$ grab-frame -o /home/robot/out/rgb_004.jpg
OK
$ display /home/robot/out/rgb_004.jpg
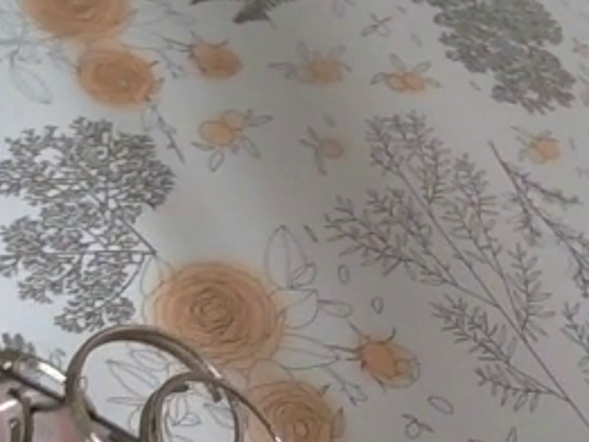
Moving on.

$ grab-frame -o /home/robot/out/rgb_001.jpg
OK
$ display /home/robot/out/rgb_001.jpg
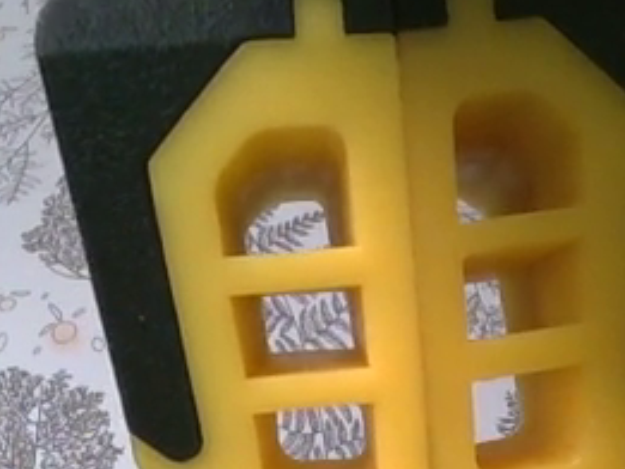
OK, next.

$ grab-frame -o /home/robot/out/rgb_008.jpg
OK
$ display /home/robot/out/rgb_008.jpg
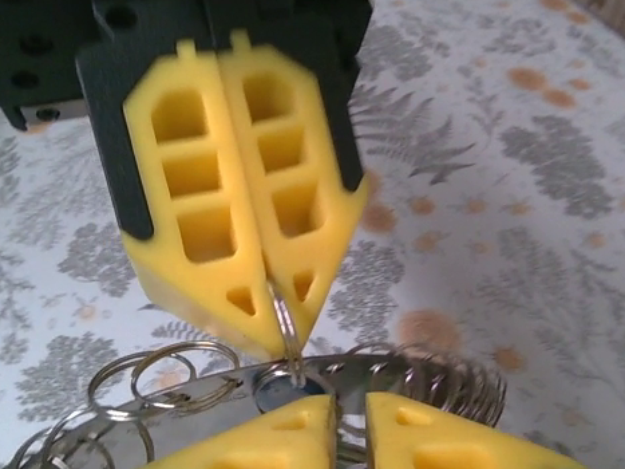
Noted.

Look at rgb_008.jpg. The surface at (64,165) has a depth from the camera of 453 mm.
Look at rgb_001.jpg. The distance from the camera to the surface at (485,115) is 82 mm.
